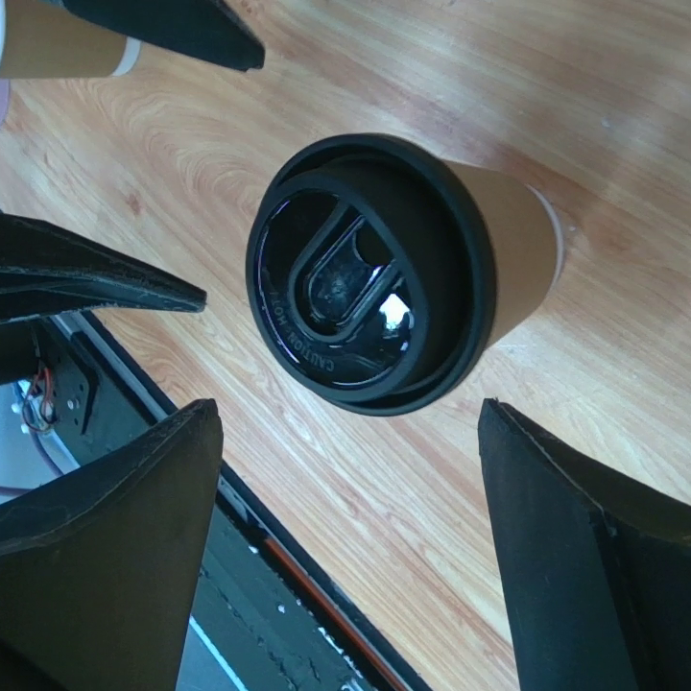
If the aim is to nudge the black sip lid @ (369, 246) so it ends up further from the cup @ (35, 41), should the gripper contact the black sip lid @ (369, 246) on its left or right side from the camera's perspective?

left

Taking x as the pixel column, increasing rightward, which object would argmin over x return: the cup @ (35, 41) or the black sip lid @ (369, 246)?

the cup

Rotate this image 180 degrees: would the black sip lid @ (369, 246) then appear higher than the cup @ (35, 41)?

yes

